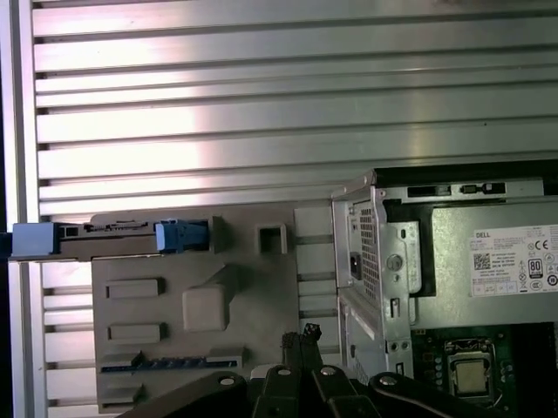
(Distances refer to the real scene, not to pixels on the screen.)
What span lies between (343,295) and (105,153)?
29.3 centimetres

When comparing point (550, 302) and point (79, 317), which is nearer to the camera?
point (550, 302)

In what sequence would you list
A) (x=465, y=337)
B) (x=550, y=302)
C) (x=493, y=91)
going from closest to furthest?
1. (x=550, y=302)
2. (x=465, y=337)
3. (x=493, y=91)

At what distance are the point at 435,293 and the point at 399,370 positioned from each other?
5.0 cm

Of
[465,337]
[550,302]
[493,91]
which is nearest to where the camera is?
[550,302]

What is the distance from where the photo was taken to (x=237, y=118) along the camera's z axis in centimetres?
37.7

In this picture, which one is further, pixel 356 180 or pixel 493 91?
pixel 493 91

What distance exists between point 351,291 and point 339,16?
0.297m

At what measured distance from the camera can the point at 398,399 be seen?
0.348 ft

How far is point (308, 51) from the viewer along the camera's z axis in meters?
0.378

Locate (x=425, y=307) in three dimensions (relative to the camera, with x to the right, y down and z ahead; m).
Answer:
(0.092, 0.059, 0.215)

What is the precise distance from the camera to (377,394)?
0.110m

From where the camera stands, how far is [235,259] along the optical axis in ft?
1.203

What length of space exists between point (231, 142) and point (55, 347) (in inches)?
11.47

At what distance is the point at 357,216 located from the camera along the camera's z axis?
31.8 cm

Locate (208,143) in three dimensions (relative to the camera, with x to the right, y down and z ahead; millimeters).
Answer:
(-75, -77, 376)

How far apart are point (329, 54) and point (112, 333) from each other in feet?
1.236

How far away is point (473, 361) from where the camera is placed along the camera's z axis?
34.8 cm

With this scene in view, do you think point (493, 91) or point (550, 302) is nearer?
point (550, 302)

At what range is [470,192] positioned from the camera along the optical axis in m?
0.208

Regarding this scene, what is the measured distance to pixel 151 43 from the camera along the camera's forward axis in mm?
378

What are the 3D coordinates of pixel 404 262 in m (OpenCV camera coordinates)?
(0.074, 0.029, 0.203)

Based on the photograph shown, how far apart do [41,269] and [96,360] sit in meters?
0.116
